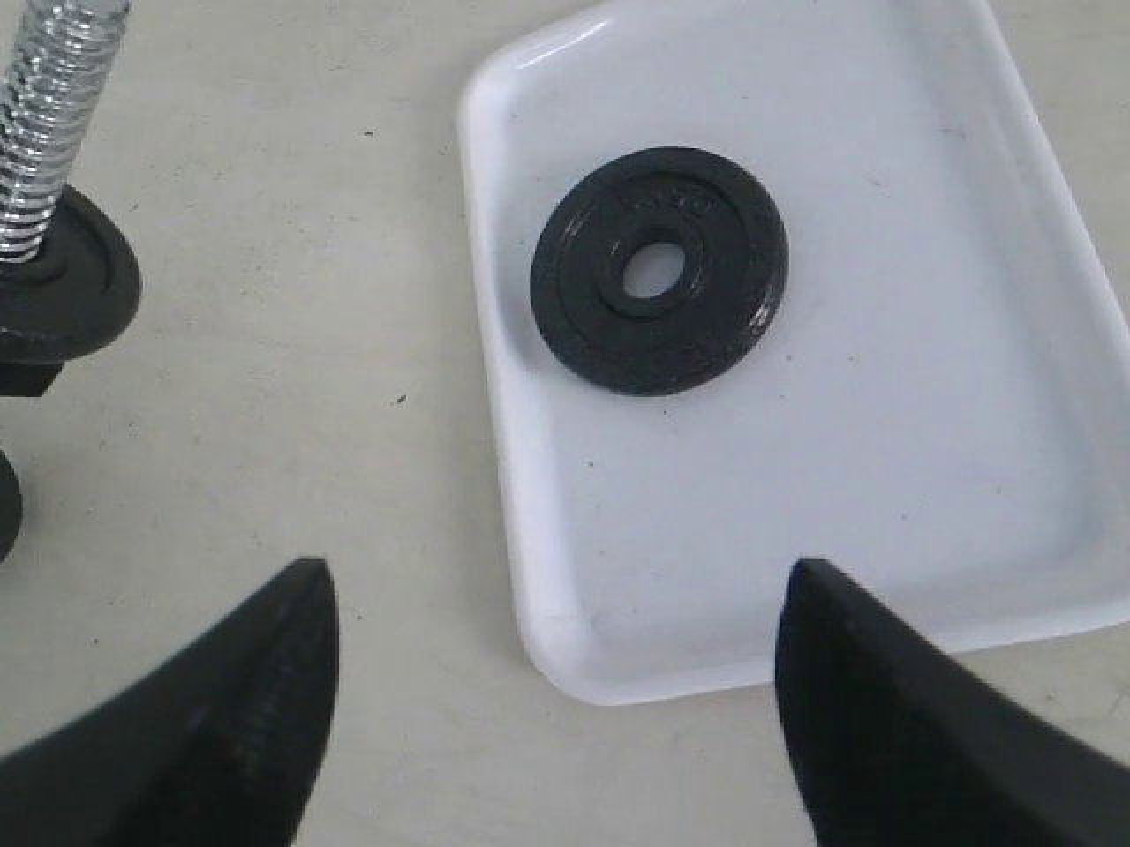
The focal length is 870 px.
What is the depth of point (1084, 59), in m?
0.287
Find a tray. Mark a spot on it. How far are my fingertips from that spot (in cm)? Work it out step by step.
Where the fingertips would meet: pixel (557, 619), depth ≈ 12.0 cm
Tray: pixel (919, 532), depth ≈ 26.1 cm
Forward = object depth - fingertip depth = 26.1 - 12.0 = 14.1 cm
Right of the fingertips ≈ 10.7 cm
Down from the fingertips ≈ 1.1 cm
Straight-line distance = √(forward² + right² + down²) = √(14.1² + 10.7² + 1.1²) = 17.7 cm
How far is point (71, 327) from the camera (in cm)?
26.2
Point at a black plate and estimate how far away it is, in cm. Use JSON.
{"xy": [657, 269], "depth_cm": 31.8}
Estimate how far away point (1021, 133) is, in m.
0.285
